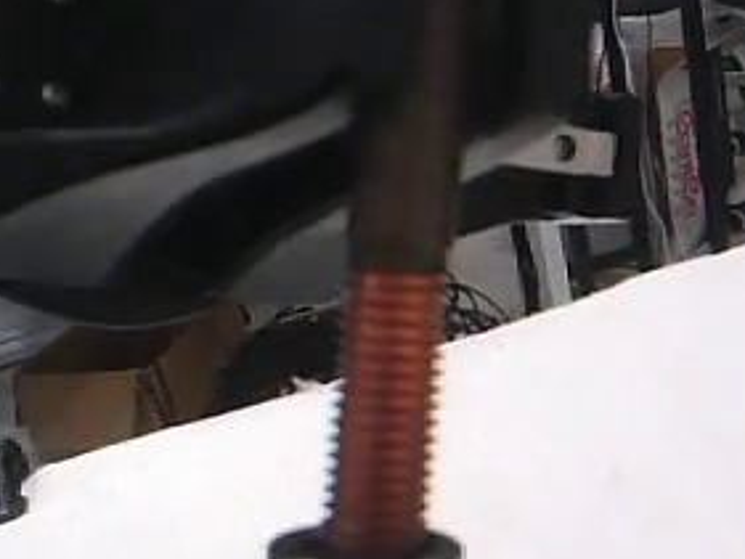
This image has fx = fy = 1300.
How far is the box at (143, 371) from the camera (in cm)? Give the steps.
True size ≈ 37.7 cm
Endpoints: (19, 409), (240, 342)
Apparent size = √((240 − 19)² + (409 − 342)²) = 231 px
Depth = focal length × true size / apparent size = 1300 × 37.7 / 231 = 212.2 cm
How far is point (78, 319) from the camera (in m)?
0.171
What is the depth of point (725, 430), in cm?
59.4
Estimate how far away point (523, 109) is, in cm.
10.9
